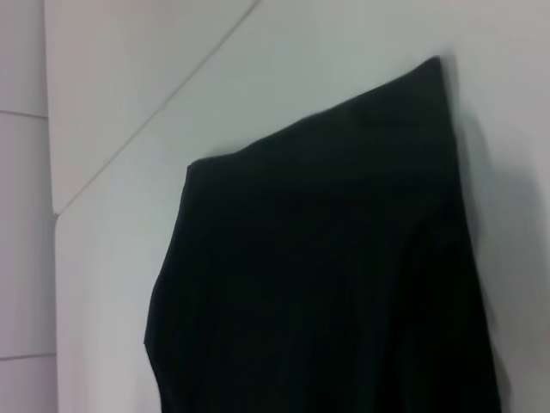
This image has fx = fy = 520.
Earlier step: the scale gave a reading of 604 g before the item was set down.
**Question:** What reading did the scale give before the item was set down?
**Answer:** The scale read 604 g.

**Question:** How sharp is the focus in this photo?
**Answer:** Soft and slightly blurry

**Question:** Give me the depth of the spot at pixel (x=19, y=138). [metres]
**Answer:** 0.86 m

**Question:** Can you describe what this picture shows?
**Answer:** A piece of black cloth lies on a pale, smooth surface with thin dark seams running across it.

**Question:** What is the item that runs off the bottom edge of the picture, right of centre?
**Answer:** A piece of black fabric

